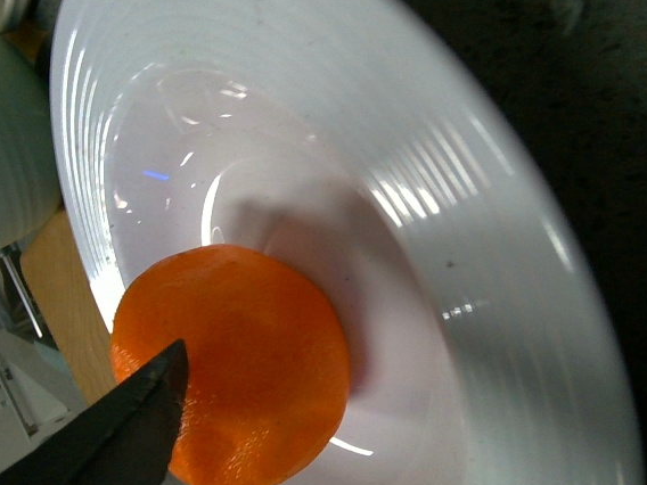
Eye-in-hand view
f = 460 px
Is the point at [549, 437] at less than 3 cm from the camera?
Nope.
So how far away from us is the point at [554, 33] in this picture in cm?
7.6 cm.
Has the point at [576, 138] got more than 18 cm of space between it and the camera?
Nope.
whats closer to the camera the point at [109, 261] or the point at [437, 408]
The point at [437, 408].
What's the z-distance of the point at [152, 407] from the camera in cm?
8.0 cm.
